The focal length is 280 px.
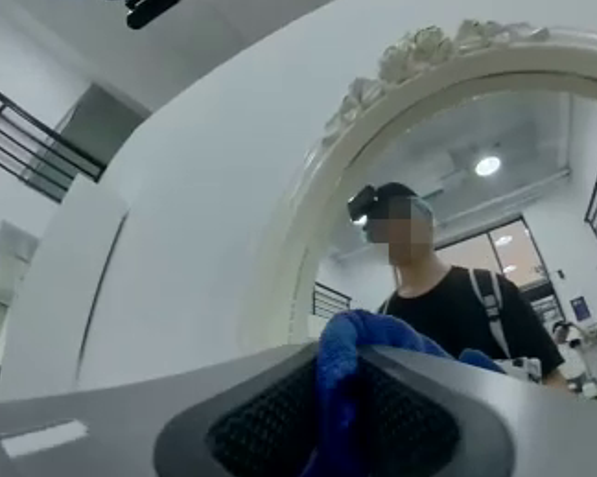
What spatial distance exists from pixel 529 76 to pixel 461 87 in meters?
0.08

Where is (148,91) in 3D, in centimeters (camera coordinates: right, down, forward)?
(-223.1, -204.3, 353.1)

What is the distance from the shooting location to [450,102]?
29.1cm

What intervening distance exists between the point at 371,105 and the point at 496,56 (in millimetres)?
160

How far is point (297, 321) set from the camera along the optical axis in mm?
302

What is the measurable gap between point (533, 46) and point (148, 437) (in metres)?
0.38

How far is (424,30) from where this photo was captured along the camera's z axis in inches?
10.30

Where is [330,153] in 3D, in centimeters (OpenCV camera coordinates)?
(3.8, -10.2, 32.5)

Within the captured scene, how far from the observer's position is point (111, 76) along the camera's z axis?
3.27 m

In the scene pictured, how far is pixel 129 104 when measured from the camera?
12.090ft

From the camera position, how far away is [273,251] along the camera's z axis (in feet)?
1.02

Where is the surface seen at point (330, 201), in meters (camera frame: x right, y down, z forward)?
(0.039, -0.045, 0.336)

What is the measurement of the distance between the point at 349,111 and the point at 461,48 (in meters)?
0.16

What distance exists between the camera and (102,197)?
102.5 centimetres

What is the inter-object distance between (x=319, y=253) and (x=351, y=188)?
9.1cm

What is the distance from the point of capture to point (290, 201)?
32.9 cm

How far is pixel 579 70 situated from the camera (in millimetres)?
162

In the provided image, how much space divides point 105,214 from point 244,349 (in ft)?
3.39
